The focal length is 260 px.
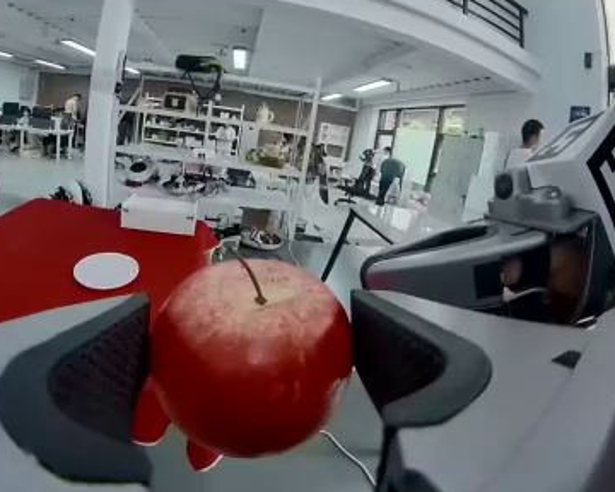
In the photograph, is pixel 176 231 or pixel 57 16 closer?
pixel 176 231

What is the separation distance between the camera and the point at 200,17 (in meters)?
2.417

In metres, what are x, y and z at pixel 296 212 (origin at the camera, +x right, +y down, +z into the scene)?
(-0.113, -0.350, 2.762)

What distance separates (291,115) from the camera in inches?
210.46

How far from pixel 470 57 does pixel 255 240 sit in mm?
3230

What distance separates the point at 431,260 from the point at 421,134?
21.046 feet

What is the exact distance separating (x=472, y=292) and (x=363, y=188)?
18.283 feet

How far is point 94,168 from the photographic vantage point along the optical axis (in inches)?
74.49

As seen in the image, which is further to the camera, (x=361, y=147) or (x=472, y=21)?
(x=361, y=147)

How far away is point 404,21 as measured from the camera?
6.563ft

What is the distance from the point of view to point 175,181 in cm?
225.5

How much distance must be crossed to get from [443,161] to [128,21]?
16.751 ft

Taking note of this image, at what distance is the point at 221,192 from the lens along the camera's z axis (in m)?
2.671

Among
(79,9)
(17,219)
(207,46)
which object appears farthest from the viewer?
(207,46)

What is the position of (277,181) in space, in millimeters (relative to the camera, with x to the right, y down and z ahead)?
(-399, -872, 3467)

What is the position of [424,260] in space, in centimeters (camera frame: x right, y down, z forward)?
(6.6, 1.0, 15.0)

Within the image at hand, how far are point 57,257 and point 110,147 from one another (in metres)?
2.140

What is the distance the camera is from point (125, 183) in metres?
2.201

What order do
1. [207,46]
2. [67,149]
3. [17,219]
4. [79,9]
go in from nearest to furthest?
[17,219] → [79,9] → [207,46] → [67,149]

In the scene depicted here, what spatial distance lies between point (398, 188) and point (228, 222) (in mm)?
1645

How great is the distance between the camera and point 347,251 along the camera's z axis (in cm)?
297.9

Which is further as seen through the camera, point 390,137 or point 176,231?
point 390,137

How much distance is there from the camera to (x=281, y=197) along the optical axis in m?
3.047
